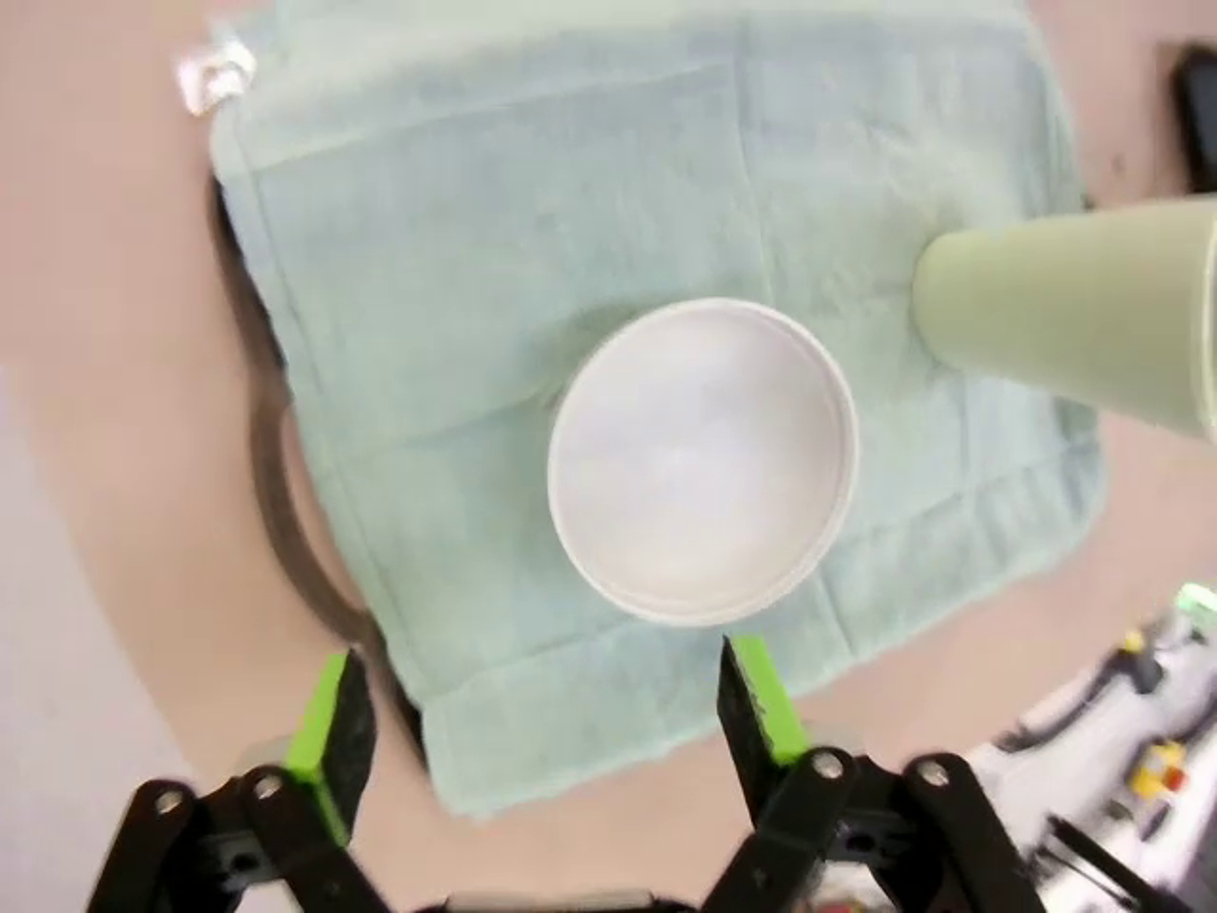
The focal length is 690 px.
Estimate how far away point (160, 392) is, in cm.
23.1
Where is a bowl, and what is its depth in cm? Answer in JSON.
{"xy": [704, 463], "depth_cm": 28.0}
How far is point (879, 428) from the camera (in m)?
0.304
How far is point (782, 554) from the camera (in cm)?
26.0
